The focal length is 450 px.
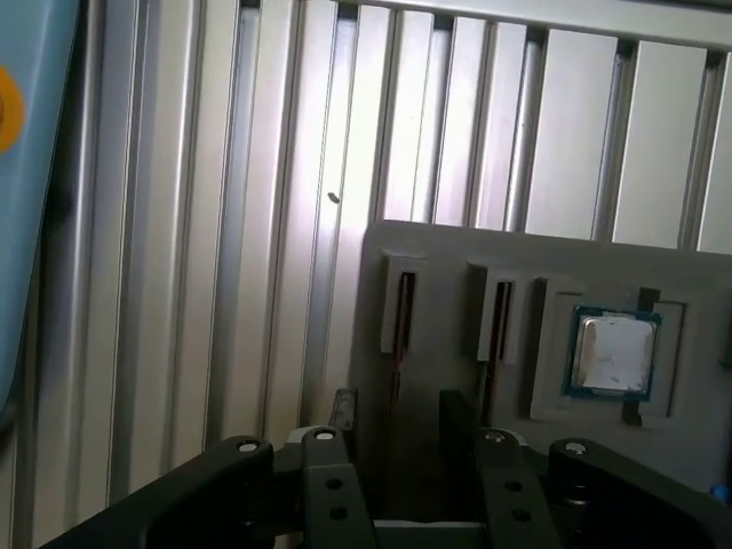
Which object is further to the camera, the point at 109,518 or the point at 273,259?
the point at 273,259

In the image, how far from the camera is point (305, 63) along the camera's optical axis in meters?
0.18

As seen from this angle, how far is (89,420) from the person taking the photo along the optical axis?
0.19 m

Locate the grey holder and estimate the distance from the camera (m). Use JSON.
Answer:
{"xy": [458, 247], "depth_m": 0.184}

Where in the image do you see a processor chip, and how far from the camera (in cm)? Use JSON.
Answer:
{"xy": [615, 352], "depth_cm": 18.0}

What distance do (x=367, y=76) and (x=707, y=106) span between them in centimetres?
14.8

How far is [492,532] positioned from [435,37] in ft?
0.60

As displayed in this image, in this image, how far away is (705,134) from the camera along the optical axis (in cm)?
19.5

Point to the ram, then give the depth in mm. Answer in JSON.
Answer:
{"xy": [402, 318], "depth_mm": 171}

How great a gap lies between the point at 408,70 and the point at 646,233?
124 mm

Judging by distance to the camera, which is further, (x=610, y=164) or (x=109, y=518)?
(x=610, y=164)

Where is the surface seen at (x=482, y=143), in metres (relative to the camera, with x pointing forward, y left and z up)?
(0.190, -0.049, 0.057)

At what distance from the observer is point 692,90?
0.19 m

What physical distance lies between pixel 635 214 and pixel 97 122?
0.23 m

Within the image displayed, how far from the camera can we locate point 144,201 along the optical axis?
0.19 metres

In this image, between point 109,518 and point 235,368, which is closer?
point 109,518

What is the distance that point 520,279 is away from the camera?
168 mm

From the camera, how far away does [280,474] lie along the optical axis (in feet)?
0.34

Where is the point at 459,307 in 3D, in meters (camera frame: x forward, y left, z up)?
(0.186, -0.038, -0.011)

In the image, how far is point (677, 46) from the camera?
18.9cm
